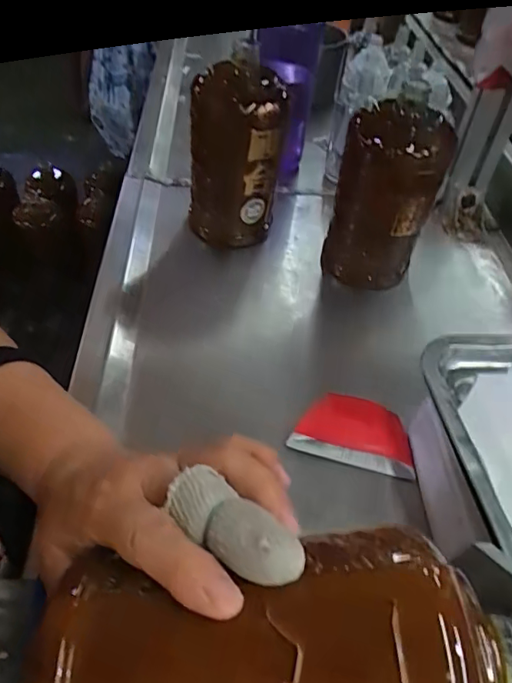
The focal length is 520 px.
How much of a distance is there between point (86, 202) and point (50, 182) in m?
0.074

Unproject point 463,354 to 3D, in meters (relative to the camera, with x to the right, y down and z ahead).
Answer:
(0.149, 0.010, 0.370)

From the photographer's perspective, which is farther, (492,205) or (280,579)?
(492,205)

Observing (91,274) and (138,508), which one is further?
(91,274)

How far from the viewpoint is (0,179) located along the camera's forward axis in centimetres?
101.5

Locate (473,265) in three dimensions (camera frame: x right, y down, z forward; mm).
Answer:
(226, -79, 536)

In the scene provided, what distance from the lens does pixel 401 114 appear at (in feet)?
1.351

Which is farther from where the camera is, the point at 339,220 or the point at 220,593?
the point at 339,220

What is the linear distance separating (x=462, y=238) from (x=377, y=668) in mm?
515

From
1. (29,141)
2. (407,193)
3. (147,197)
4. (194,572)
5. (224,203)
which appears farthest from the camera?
(29,141)

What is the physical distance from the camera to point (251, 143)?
45.3 cm

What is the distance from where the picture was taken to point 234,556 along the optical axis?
185 millimetres

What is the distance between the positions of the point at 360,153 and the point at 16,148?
2.765 ft

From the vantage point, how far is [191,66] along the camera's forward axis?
2.612ft

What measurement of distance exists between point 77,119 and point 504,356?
1.255m

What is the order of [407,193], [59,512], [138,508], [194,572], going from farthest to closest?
[407,193], [59,512], [138,508], [194,572]

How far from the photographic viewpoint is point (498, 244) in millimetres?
555

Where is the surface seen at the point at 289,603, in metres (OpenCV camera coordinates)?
(0.012, 0.090, 0.178)

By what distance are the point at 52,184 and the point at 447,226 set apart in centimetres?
76.2

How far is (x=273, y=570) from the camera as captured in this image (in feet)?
0.590

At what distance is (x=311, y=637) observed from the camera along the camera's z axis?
171 millimetres

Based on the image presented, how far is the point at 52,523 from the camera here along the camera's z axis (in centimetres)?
24.1

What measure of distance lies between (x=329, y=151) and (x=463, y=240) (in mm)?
203
